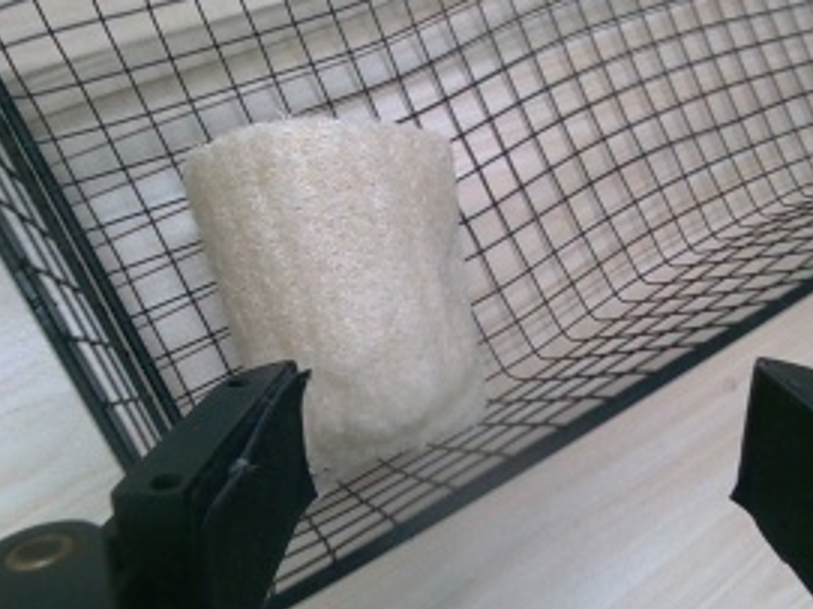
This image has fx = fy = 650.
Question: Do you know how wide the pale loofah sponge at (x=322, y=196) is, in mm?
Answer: Approx. 54 millimetres

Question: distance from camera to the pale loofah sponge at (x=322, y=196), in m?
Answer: Approx. 0.14 metres

